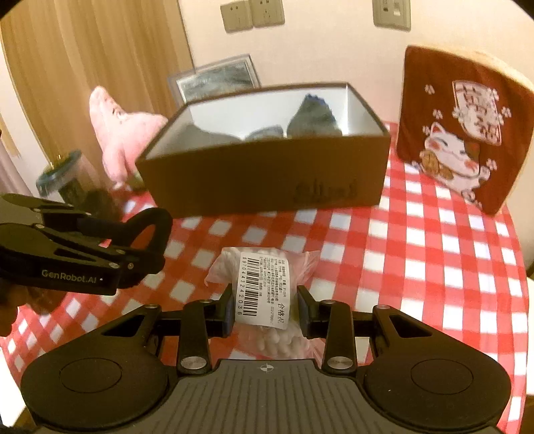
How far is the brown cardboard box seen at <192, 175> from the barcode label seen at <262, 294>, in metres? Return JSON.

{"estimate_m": 0.247}

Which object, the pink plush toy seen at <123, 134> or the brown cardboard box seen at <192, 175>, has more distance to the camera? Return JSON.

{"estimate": "pink plush toy"}

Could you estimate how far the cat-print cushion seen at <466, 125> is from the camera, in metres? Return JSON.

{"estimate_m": 0.255}

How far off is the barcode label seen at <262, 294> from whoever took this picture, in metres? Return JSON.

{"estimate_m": 0.121}

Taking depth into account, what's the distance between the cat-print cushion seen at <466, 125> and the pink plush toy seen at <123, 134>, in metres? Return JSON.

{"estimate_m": 0.576}

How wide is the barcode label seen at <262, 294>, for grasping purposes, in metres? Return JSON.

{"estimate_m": 0.027}

